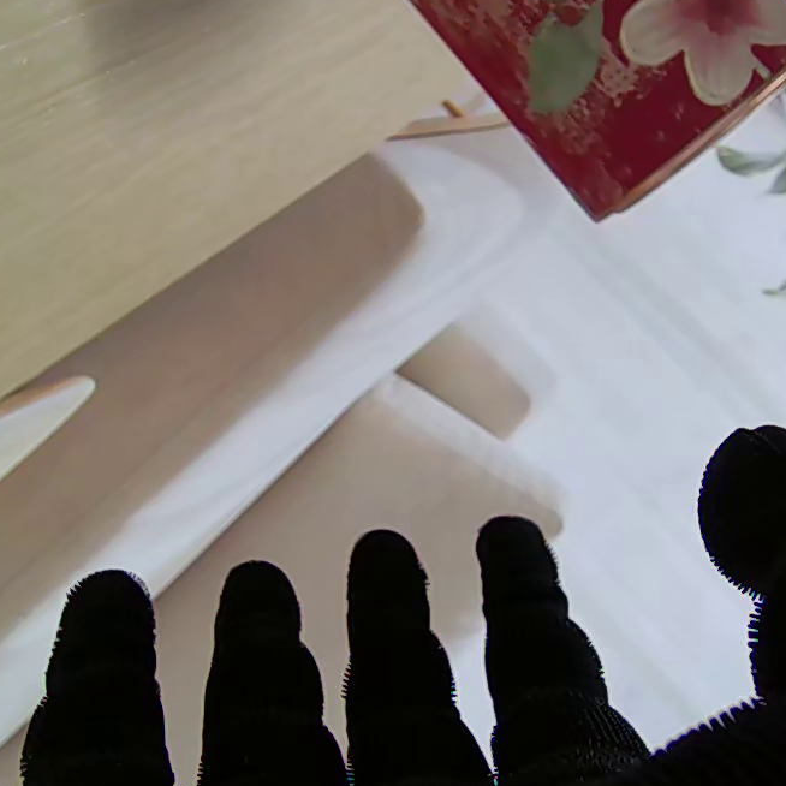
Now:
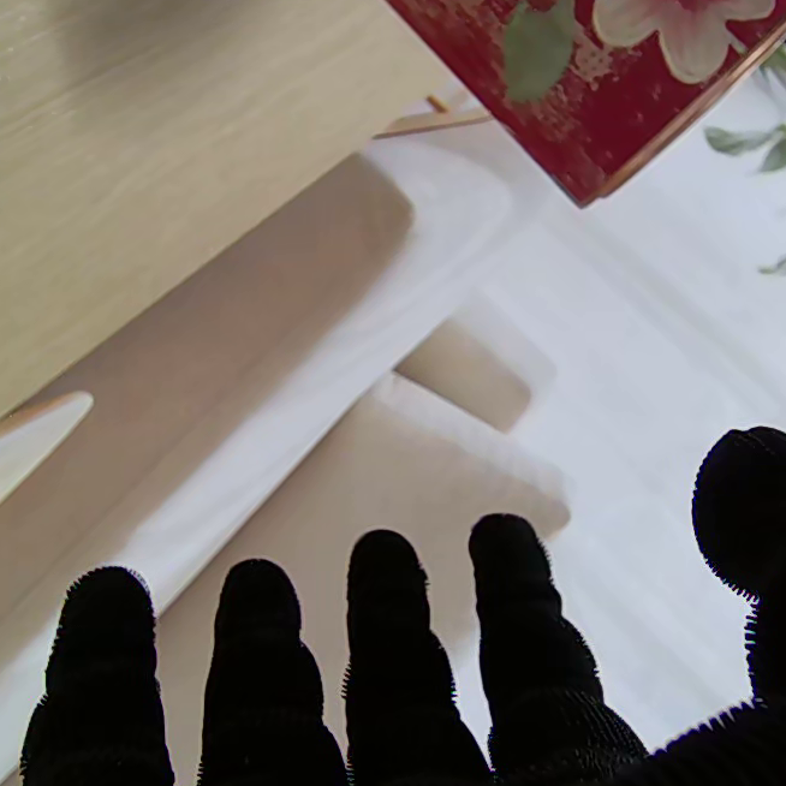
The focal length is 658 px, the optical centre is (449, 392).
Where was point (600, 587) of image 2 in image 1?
[592, 600]
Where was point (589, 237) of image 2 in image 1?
[597, 250]
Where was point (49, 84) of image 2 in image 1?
[75, 69]
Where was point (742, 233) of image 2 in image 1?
[748, 254]
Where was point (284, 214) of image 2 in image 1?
[295, 210]
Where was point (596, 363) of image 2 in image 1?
[597, 375]
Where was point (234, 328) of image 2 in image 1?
[240, 321]
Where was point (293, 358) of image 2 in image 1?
[297, 354]
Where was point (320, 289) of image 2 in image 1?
[327, 286]
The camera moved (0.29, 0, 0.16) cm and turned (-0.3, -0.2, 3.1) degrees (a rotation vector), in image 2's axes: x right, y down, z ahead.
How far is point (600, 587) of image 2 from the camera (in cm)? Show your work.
Same point in image 1: (592, 600)
Lens distortion: small
With the camera's turn undone = (592, 600) rotated by (0.3, 0.2, -3.1) degrees = (605, 588)
Disparity in x = 605 - 600 = 5 px, too small to triangulate
Estimated depth: about 59.0 cm
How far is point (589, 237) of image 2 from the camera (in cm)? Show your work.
Same point in image 1: (597, 250)
Lens distortion: small
With the camera's turn undone = (597, 250) rotated by (0.3, 0.2, -3.1) degrees = (592, 238)
Disparity in x = 592 - 589 = 3 px, too small to triangulate
Estimated depth: about 76.1 cm
